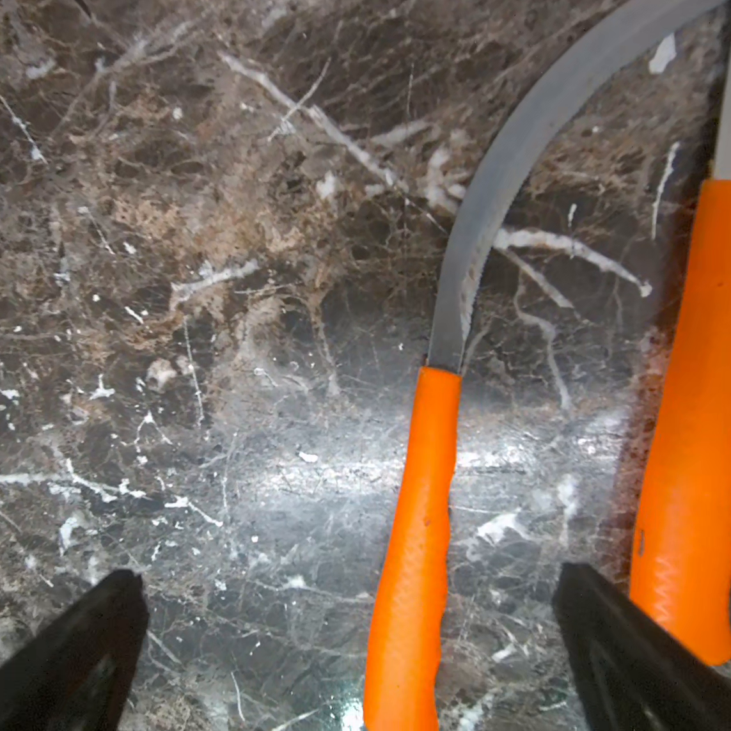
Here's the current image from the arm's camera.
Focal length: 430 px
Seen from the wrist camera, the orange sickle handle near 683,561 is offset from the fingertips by 10.6 cm right.
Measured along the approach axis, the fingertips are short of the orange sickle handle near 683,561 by 3.3 cm.
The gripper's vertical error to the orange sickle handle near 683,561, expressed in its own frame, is 3.2 cm down.
